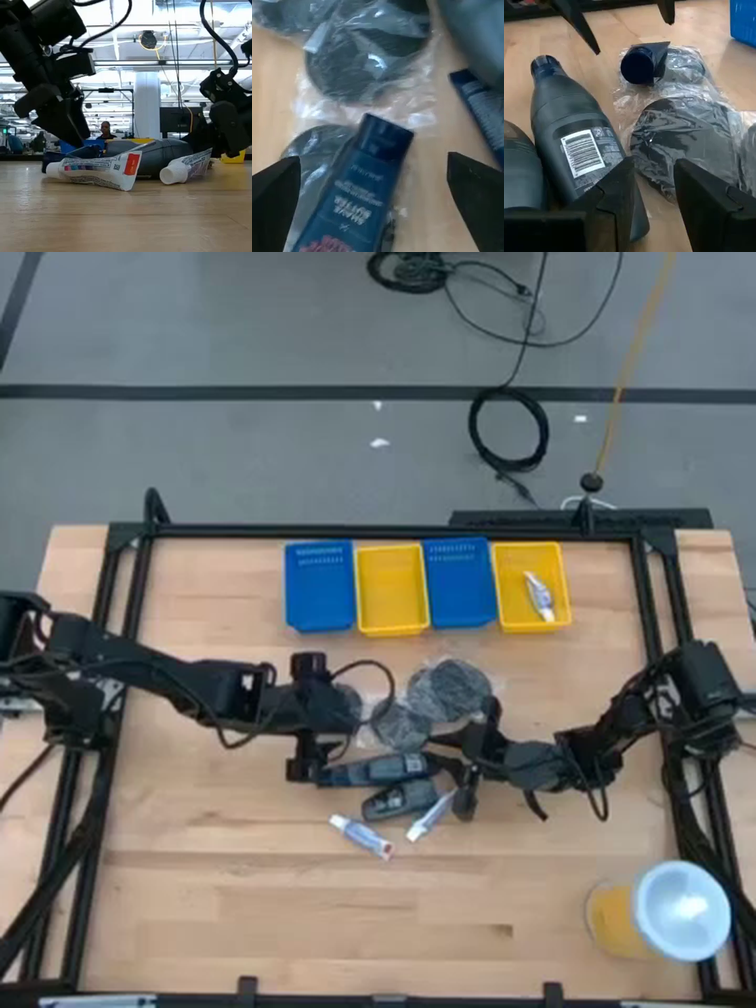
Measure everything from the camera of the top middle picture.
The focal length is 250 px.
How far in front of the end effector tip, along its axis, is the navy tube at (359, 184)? 1.6 cm.
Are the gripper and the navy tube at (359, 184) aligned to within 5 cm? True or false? True.
